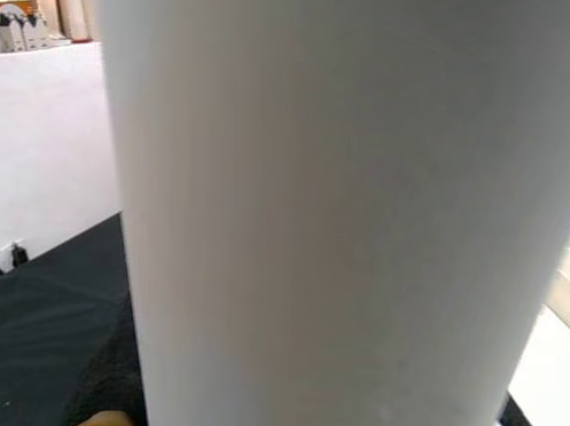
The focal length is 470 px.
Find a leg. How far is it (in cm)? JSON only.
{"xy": [317, 242], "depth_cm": 4.8}
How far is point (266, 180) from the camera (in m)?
0.05
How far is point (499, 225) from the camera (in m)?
0.05
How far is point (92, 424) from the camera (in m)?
0.07
